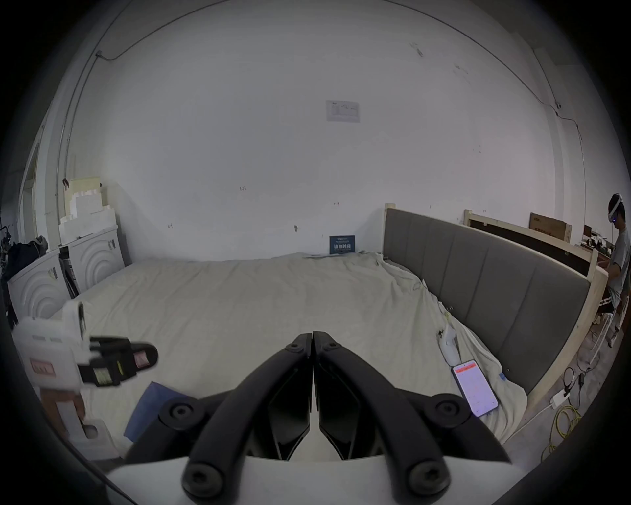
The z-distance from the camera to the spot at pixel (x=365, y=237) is 127.4 cm.
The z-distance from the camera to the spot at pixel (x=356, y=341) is 48.3 cm.
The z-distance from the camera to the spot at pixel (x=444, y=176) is 116.9 cm.
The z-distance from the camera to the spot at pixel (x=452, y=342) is 39.0 cm.
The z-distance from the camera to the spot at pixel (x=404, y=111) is 100.4 cm.
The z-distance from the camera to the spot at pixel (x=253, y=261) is 112.3 cm.
